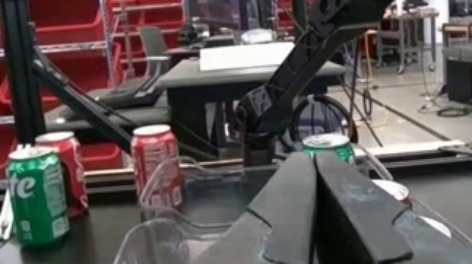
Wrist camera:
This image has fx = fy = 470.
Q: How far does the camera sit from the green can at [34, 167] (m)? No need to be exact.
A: approximately 0.62 m
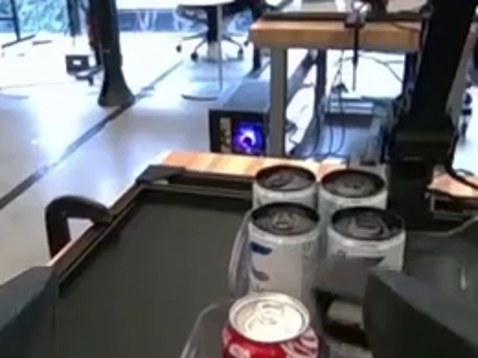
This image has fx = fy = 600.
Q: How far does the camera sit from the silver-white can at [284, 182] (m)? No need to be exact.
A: approximately 0.53 m
